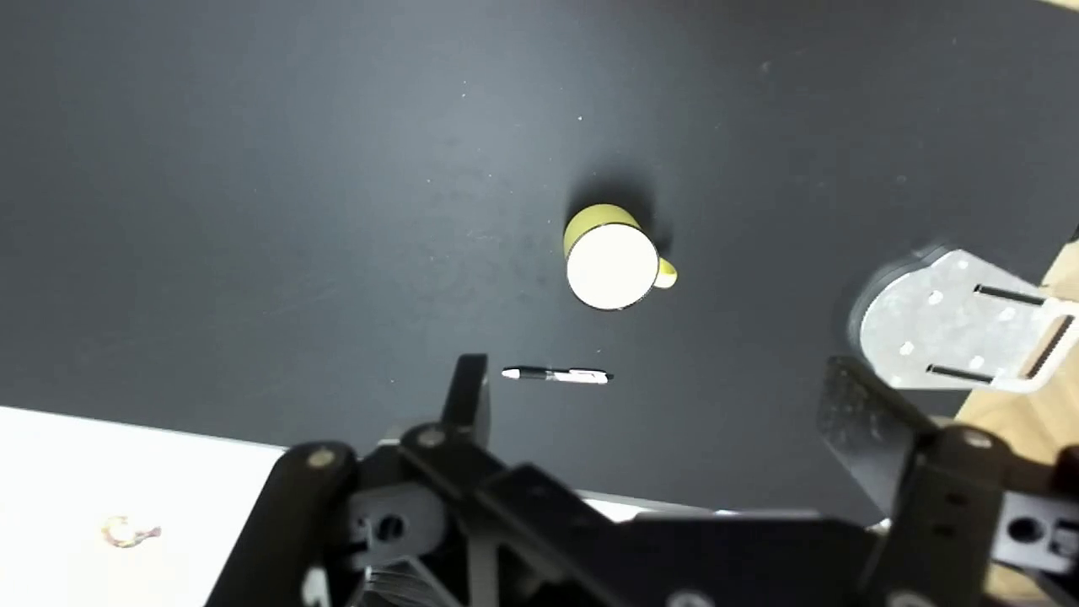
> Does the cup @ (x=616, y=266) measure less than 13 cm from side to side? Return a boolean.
True
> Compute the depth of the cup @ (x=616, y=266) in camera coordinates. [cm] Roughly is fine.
62 cm
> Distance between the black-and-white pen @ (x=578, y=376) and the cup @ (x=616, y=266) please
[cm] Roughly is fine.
20 cm
